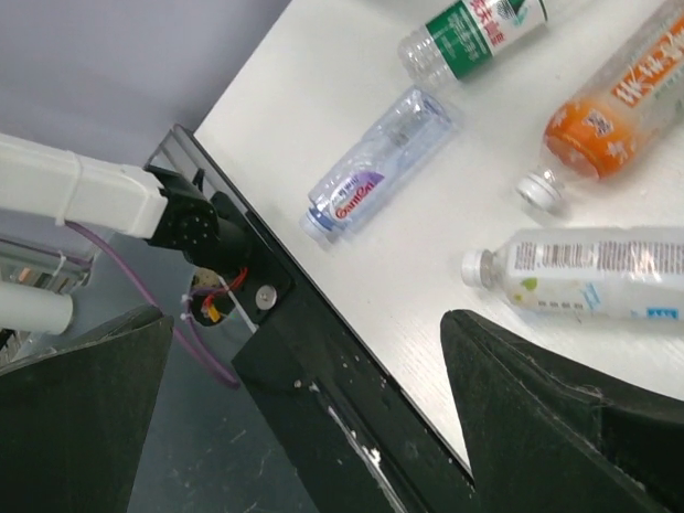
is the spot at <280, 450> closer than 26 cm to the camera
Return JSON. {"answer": false}
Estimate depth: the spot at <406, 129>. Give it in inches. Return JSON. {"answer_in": 18.3}
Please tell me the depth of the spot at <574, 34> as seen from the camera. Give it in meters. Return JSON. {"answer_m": 0.441}
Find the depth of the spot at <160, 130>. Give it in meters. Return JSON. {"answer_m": 0.747}
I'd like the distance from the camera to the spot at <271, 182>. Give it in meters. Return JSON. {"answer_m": 0.604}
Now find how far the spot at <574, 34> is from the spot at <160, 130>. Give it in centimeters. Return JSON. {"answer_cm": 58.9}
